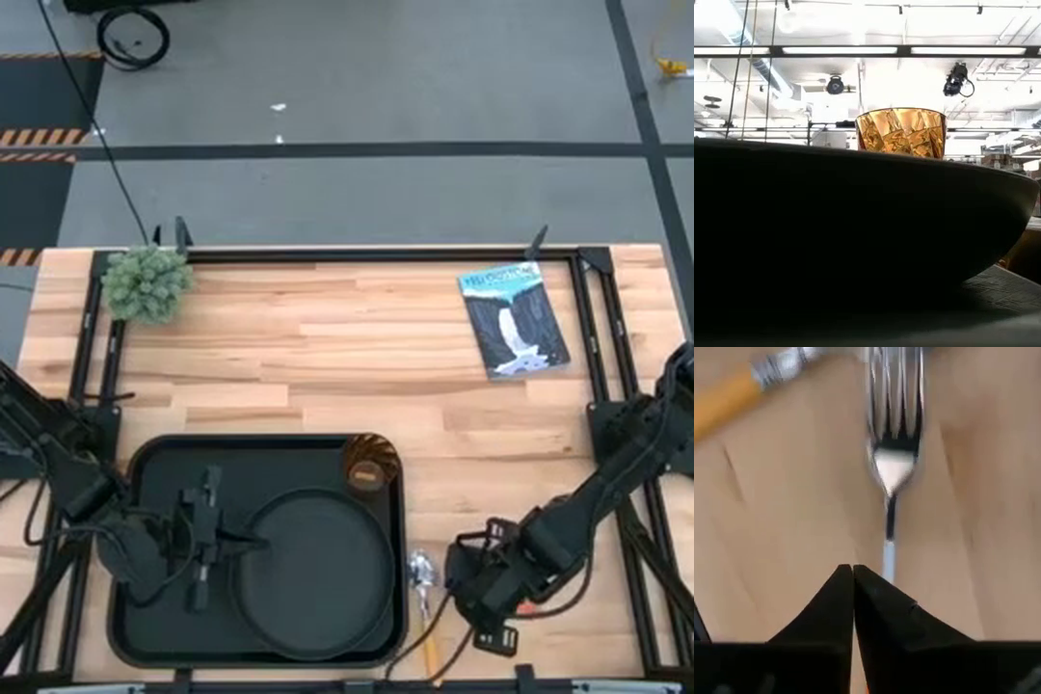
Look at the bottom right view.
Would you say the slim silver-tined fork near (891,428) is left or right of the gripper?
right

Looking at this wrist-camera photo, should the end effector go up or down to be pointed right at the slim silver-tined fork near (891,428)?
up

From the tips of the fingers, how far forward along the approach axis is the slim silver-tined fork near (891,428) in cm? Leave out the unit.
3.2

